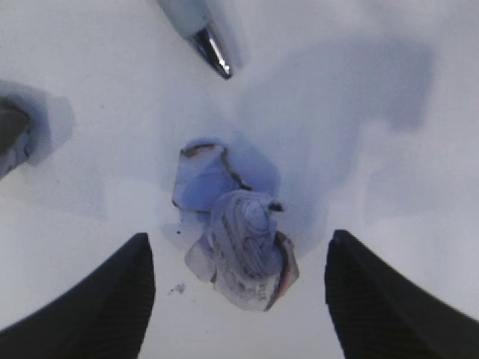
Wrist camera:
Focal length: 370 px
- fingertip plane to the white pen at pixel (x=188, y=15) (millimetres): 8
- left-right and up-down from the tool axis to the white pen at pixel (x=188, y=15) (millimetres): left 13 and up 69
